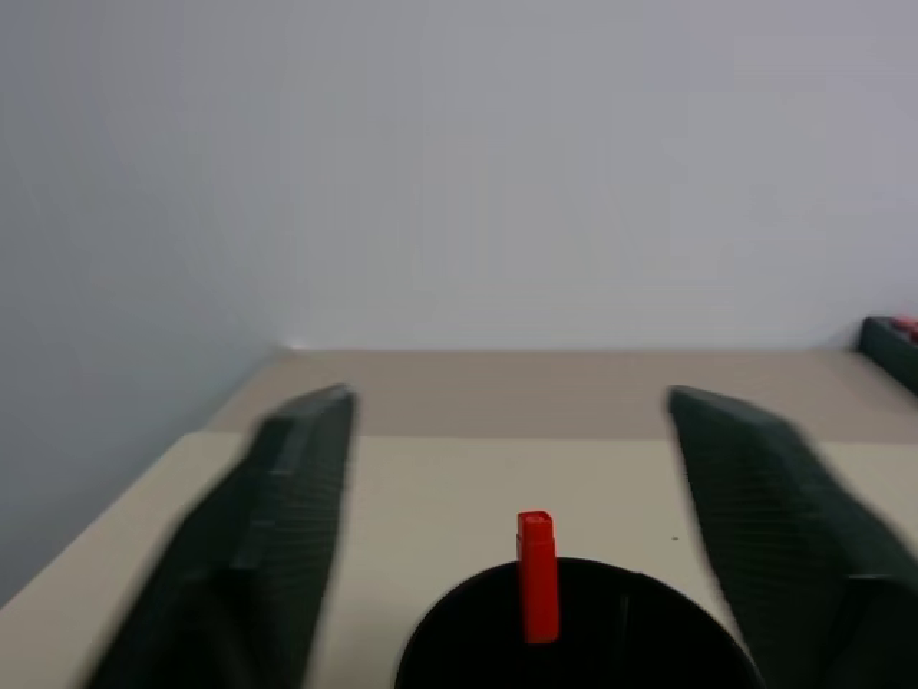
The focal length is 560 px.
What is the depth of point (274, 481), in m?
0.066
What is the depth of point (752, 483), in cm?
7.3
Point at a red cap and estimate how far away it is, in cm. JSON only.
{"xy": [535, 572], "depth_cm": 14.8}
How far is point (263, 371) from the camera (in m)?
0.597
